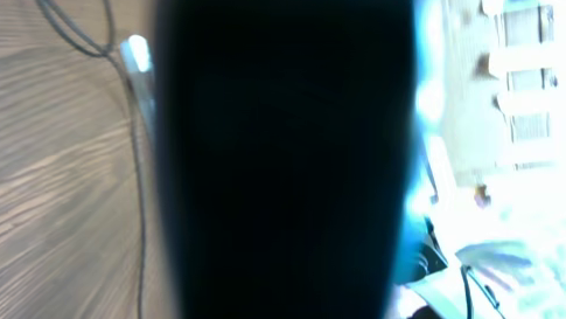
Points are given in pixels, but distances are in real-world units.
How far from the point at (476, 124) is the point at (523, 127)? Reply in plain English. Straight-line distance, the point at (523, 127) to the point at (476, 124): 0.118 meters.
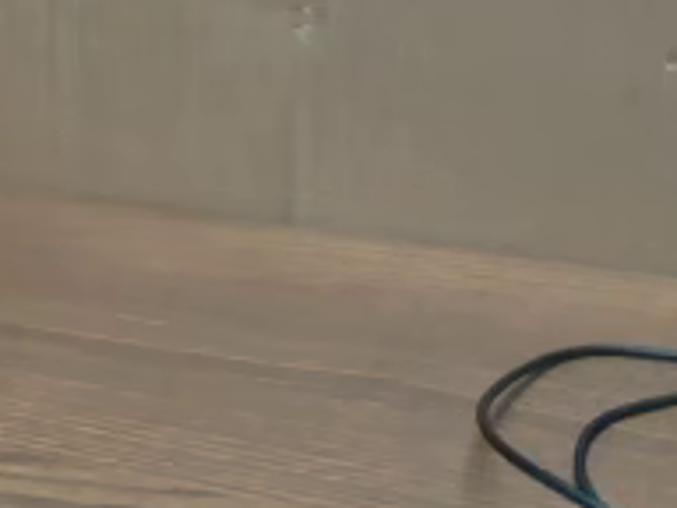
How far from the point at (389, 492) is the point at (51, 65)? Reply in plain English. Straight-line distance, the point at (51, 65) to the point at (389, 492): 0.355 meters.
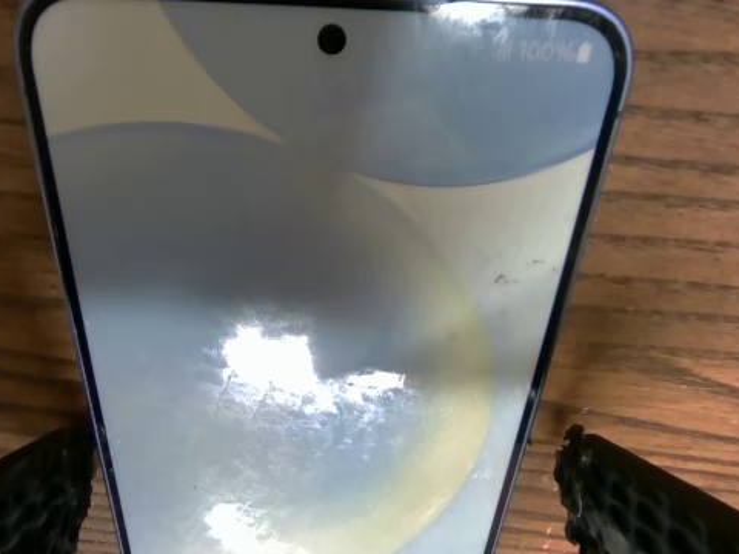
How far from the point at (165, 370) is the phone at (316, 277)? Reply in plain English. Straight-line distance, the phone at (316, 277) to the point at (165, 370): 0.029 meters.
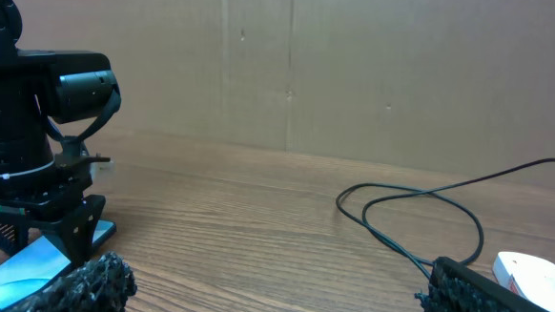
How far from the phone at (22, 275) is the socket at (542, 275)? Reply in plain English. Straight-line distance, the socket at (542, 275) to the phone at (22, 275): 0.521 meters.
